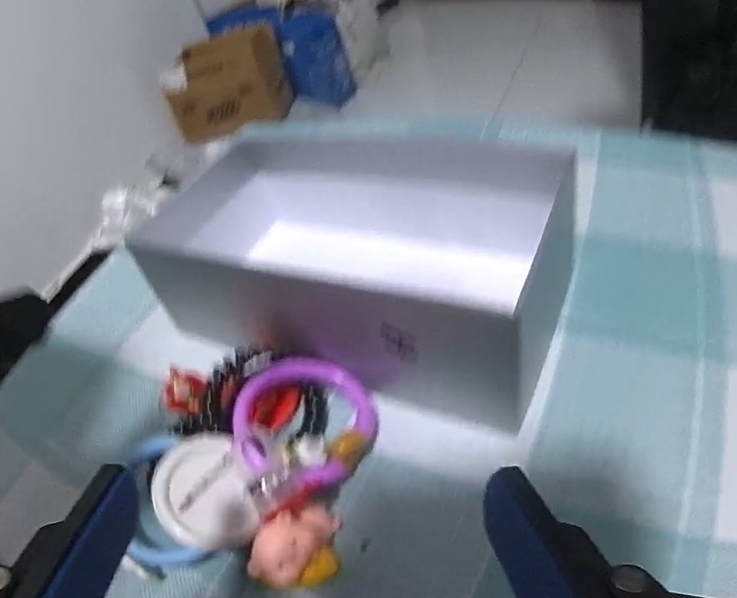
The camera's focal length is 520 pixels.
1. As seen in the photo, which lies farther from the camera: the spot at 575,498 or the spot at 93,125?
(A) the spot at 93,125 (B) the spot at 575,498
A
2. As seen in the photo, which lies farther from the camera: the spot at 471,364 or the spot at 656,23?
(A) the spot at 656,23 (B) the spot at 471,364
A
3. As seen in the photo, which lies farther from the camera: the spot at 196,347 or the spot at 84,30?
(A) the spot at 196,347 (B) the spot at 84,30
B
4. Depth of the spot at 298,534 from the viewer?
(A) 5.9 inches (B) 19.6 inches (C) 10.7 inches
A
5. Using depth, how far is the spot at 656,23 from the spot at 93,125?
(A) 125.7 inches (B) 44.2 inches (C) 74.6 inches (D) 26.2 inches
B
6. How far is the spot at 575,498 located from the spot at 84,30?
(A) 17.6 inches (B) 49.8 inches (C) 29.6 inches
B
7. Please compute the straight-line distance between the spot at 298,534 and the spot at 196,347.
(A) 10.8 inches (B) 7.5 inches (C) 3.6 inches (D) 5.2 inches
D
